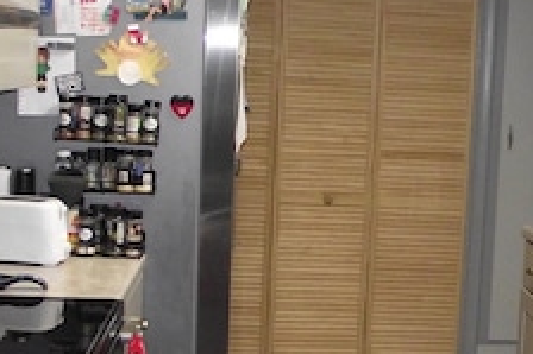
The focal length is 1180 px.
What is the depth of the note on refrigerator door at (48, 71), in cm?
328.5
